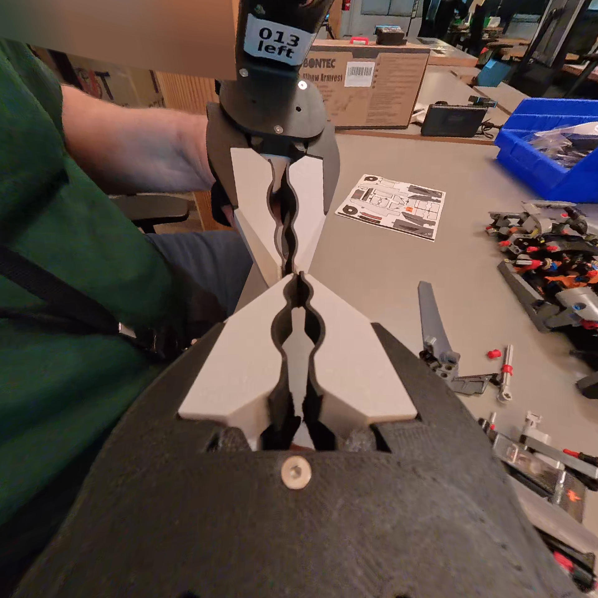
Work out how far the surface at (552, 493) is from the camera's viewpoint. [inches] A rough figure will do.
about 6 in

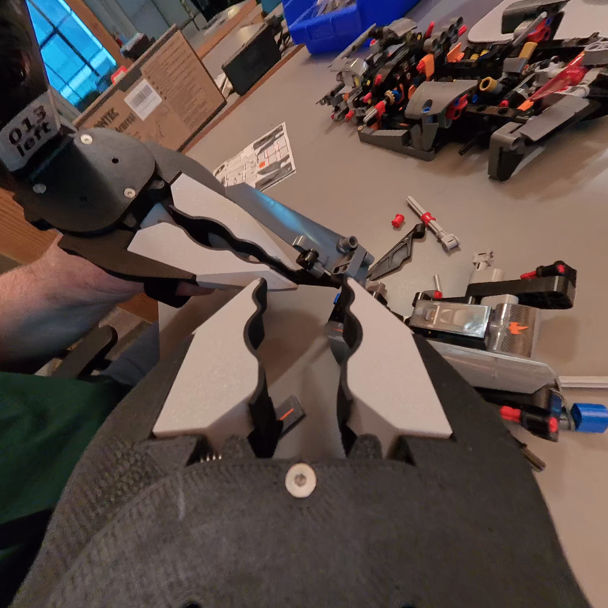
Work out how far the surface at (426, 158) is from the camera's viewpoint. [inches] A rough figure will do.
about 9 in

